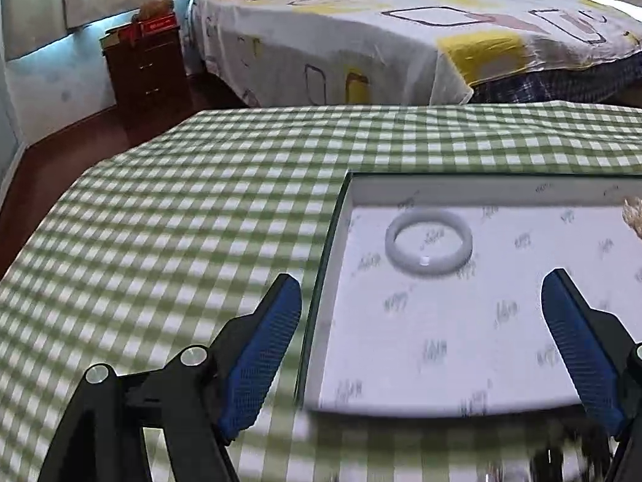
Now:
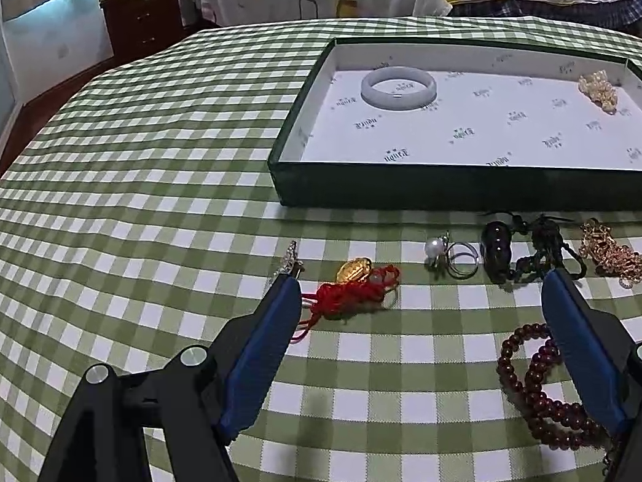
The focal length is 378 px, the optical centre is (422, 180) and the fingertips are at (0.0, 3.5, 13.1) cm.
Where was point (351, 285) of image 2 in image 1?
out of view
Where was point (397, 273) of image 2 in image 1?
out of view
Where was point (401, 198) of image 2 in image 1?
[446, 417]
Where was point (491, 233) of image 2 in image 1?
[543, 463]
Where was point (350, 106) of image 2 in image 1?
[375, 271]
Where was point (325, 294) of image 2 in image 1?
out of view
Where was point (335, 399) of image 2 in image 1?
out of view
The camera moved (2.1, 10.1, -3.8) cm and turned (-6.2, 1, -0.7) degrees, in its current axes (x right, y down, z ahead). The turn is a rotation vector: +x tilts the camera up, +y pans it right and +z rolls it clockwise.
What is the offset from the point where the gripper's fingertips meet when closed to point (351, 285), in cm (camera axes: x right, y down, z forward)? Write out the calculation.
In image 1: out of view, so can't triangulate
Estimated depth ≈ 17.2 cm
Right of the camera ≈ -3.4 cm
Down from the camera ≈ 5.0 cm
Offset = (right, down, depth) - fingertips = (-3.4, 5.0, 17.2) - (0.0, 3.5, 13.1) = (-3.4, 1.5, 4.1) cm
Between the fingers? no
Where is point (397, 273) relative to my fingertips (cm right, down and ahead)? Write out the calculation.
In image 1: out of view, so can't triangulate
Estimated depth ≈ 18.4 cm
Right of the camera = (x - centre x) * depth / focal length = (397 - 422) * 18.4 / 378 = -1.2 cm
Down from the camera = (y - centre y) * depth / focal length = (273 - 180) * 18.4 / 378 = 4.5 cm
Offset = (right, down, depth) - fingertips = (-1.2, 4.5, 18.4) - (0.0, 3.5, 13.1) = (-1.2, 1.0, 5.3) cm
Between the fingers? no
